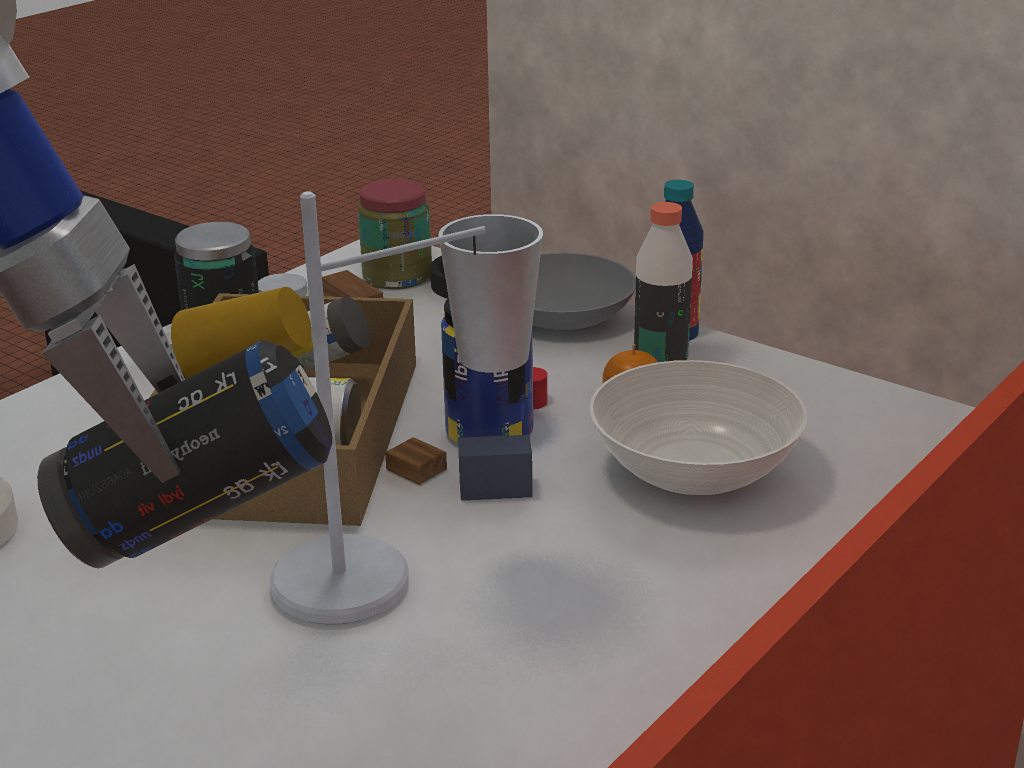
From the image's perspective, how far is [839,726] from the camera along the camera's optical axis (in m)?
1.04

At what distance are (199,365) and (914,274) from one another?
2.699 ft

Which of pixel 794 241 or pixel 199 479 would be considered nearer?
pixel 199 479

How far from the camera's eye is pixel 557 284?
5.422ft

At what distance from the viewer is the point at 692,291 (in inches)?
59.94

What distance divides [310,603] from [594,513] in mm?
268

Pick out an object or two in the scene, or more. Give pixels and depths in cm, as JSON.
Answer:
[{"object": "bowl", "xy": [697, 424], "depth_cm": 136.4}, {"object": "jar", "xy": [394, 226], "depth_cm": 163.5}]

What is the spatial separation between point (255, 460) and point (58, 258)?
0.13 metres

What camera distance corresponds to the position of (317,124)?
4.75m

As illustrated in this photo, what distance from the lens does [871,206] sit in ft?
5.46

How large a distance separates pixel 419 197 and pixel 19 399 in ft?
1.59

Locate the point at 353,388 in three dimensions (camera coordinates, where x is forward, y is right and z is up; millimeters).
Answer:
(1319, -143, -4)

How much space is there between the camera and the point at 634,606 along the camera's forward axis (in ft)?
3.73

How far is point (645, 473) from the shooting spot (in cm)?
124.2

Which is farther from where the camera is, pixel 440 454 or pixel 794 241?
pixel 794 241

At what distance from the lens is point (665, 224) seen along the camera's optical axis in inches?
55.32

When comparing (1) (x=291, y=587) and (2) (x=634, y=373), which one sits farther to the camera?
(2) (x=634, y=373)

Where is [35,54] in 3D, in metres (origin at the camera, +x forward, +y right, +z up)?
(5.561, -1.812, 1.253)
